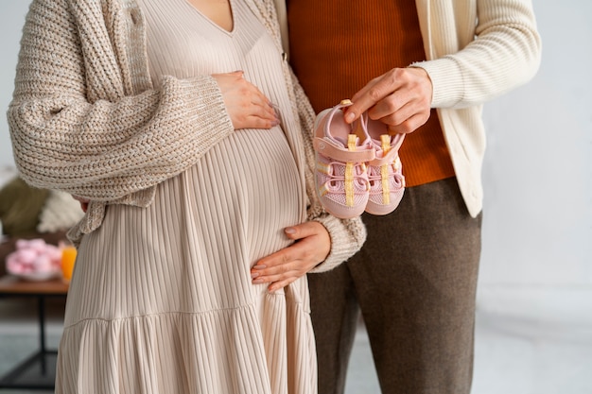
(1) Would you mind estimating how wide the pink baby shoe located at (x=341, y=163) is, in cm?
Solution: 6.7 centimetres.
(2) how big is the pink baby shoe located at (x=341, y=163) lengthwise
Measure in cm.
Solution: 13.0 centimetres.
